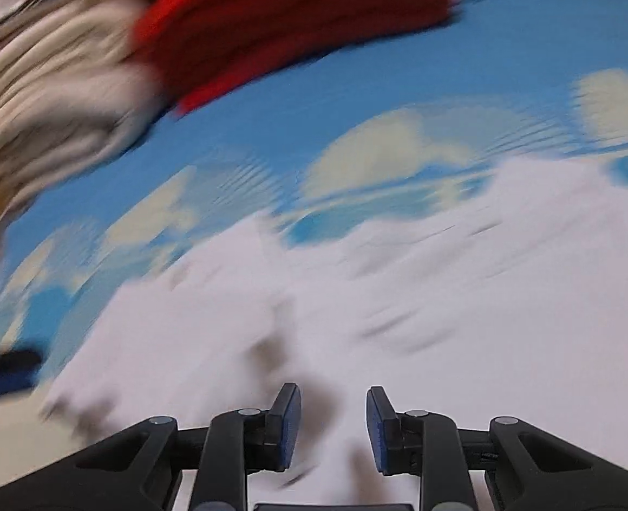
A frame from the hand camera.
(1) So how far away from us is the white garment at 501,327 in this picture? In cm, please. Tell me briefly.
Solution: The white garment at 501,327 lies at roughly 23.5 cm from the camera.
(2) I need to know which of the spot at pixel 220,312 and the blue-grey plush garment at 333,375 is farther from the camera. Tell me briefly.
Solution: The camera can't see the blue-grey plush garment from here.
